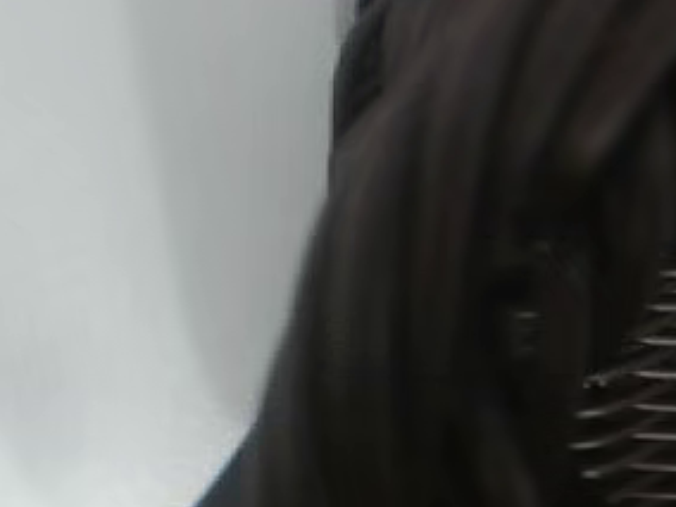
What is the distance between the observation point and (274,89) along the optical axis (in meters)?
0.20

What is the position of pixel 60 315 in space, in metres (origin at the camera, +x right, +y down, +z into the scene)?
(-0.045, 0.010, 0.203)

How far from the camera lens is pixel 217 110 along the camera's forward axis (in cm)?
19.6

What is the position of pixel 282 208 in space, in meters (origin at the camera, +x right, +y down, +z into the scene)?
(-0.009, -0.008, 0.206)

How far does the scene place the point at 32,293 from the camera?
0.657 ft

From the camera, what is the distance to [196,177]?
200 mm

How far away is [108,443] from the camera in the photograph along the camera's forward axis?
0.21 meters

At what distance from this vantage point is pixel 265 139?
0.20m

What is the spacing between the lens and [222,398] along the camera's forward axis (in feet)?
0.71

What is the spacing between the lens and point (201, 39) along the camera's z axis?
191mm

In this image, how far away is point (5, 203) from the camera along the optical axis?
194 mm

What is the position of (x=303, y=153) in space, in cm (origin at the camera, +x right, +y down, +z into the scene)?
(-0.6, -1.7, 20.3)

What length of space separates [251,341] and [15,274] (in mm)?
41
